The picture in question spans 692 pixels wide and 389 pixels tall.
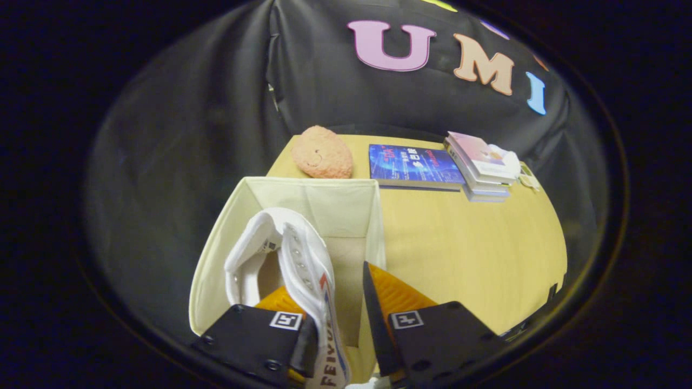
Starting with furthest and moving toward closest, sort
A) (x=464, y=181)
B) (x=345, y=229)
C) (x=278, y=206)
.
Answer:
(x=464, y=181)
(x=345, y=229)
(x=278, y=206)

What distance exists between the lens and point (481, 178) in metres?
0.37

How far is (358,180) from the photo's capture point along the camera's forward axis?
0.731ft

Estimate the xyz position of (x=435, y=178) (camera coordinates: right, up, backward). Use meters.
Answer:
(0.223, 0.068, -0.421)

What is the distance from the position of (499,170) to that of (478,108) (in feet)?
1.38

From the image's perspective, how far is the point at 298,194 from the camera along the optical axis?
0.791ft

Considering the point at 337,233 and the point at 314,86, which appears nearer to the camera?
the point at 337,233

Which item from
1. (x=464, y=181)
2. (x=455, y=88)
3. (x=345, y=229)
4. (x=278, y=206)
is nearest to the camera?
(x=278, y=206)

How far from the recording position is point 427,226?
36.4 cm

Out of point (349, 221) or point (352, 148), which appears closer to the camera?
point (349, 221)

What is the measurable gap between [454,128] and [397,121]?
0.27 metres

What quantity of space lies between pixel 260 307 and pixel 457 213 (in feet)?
1.47

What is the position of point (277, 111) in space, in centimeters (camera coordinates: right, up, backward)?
(-30.7, 43.4, -61.6)

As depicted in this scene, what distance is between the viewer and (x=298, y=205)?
10.17 inches

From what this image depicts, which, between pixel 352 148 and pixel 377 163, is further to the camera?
pixel 352 148

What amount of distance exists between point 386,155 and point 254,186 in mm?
370

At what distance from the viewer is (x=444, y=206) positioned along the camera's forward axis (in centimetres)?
40.5

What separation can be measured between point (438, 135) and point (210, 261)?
0.88m

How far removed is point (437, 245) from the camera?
328mm

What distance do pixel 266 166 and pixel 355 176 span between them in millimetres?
456

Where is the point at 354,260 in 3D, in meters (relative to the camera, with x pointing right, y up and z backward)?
(0.009, -0.123, -0.306)

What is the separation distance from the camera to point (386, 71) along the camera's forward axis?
48.2cm

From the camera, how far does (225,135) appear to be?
0.48m
